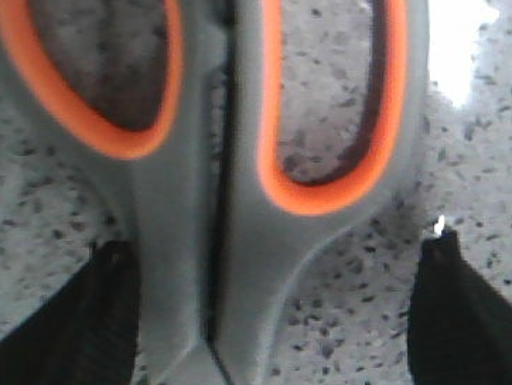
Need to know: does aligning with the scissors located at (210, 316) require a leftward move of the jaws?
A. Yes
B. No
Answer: A
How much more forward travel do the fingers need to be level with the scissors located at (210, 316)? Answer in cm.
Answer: 1.3cm
